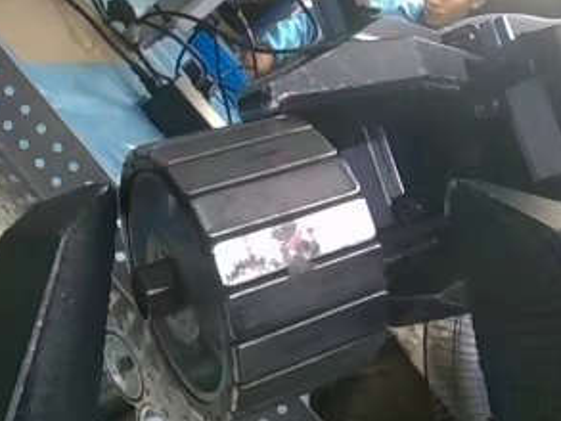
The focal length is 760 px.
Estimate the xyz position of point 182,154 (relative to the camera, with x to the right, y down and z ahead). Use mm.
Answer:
(-15, -8, 110)

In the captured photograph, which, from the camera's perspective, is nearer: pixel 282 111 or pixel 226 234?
pixel 226 234

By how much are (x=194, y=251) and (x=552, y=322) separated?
4.6 cm

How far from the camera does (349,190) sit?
0.114 meters

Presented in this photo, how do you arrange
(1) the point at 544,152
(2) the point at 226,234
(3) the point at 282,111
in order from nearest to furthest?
(2) the point at 226,234, (3) the point at 282,111, (1) the point at 544,152

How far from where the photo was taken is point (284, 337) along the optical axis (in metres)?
0.106

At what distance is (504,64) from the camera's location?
0.640ft

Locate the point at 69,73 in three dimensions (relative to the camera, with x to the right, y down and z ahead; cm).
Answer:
(-18.7, -12.2, 64.6)

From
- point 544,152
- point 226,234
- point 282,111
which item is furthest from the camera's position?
point 544,152

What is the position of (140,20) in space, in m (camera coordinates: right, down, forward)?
(-0.181, -0.248, 0.944)

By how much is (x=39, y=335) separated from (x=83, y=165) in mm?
368

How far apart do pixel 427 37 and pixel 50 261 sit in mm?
129

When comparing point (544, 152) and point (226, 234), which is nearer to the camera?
point (226, 234)

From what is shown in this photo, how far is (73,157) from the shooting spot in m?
0.425

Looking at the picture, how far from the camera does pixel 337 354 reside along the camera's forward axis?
0.113 meters

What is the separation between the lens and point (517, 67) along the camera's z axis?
0.639ft

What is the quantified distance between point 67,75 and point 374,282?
57.4 cm

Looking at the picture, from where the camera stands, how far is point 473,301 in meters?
0.108

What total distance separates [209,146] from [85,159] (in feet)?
1.081

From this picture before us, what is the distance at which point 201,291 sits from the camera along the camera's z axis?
10.6 cm

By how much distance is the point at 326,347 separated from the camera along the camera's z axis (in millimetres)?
111
